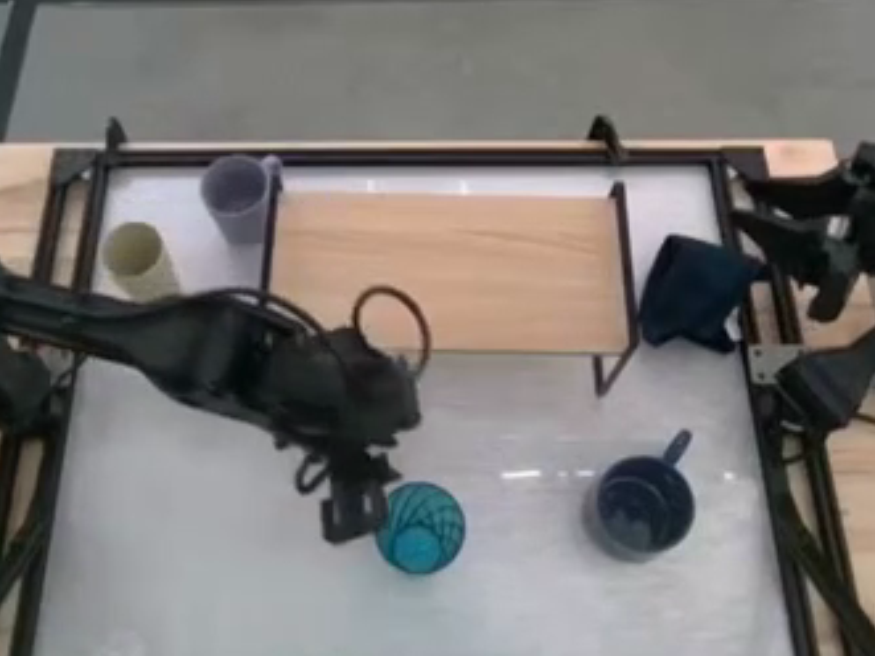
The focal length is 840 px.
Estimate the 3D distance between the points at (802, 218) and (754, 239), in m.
0.069
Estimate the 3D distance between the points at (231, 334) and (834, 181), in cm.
49.0
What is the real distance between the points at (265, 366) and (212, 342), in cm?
4.5
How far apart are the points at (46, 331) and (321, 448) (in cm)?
22.7
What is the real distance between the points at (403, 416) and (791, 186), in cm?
37.0
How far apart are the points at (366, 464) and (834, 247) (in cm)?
38.9
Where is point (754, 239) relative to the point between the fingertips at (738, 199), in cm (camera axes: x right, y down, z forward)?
0.3, 3.4, -2.3
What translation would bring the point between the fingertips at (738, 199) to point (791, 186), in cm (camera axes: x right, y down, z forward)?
4.3, -1.1, -0.1
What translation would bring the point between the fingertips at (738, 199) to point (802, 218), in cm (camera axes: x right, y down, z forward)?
5.9, 1.4, 1.3
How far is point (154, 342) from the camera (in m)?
0.584
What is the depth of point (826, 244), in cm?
62.6
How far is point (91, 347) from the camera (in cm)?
60.1
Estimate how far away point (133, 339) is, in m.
0.589
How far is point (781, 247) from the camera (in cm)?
65.8
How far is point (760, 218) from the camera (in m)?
0.660
